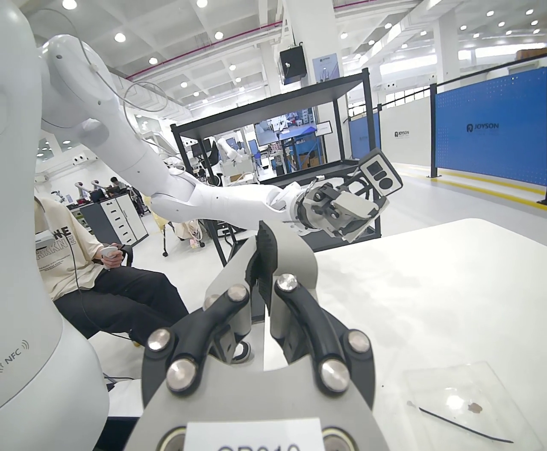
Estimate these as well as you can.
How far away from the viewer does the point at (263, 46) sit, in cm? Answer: Roughly 359.9cm.
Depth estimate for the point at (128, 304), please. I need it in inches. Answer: Roughly 29.5in.
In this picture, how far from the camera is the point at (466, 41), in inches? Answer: Roughly 120.1in.
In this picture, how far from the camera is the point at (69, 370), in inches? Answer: Roughly 10.3in.
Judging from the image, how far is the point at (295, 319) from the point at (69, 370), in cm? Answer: Roughly 38.3cm.
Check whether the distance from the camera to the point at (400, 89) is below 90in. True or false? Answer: False.
